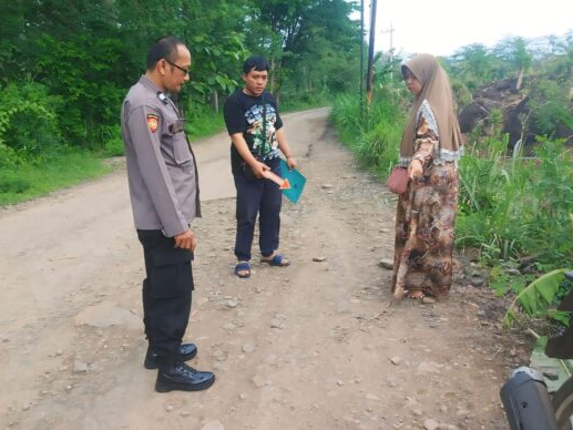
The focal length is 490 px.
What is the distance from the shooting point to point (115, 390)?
265cm

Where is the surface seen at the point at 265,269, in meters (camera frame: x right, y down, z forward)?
(-0.19, 0.48, 4.32)

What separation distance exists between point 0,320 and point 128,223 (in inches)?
99.6

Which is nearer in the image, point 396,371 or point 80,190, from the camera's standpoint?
point 396,371

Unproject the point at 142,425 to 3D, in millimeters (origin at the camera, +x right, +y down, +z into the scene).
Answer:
(-703, 1024, 2361)

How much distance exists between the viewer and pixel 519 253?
3.98 meters

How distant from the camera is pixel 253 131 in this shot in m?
3.84

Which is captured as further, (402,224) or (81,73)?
(81,73)

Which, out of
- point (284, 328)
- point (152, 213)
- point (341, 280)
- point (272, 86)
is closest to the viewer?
point (152, 213)

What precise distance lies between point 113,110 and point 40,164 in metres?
2.99

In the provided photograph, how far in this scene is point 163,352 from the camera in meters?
2.59

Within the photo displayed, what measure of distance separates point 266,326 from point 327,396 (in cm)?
87

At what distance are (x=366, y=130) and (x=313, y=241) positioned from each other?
6390 mm

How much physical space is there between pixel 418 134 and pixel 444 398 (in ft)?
5.40

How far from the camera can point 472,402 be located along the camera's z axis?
2.50 m

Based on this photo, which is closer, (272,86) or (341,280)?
(341,280)

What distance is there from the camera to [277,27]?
1210 inches

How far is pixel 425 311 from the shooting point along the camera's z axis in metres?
3.45

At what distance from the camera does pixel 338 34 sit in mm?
32663

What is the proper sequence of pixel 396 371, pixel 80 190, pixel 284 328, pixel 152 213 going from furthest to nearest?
pixel 80 190 > pixel 284 328 > pixel 396 371 > pixel 152 213

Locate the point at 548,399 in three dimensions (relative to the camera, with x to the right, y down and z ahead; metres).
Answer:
(0.97, 0.68, 1.85)

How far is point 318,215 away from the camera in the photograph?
20.0 feet

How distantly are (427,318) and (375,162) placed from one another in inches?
210
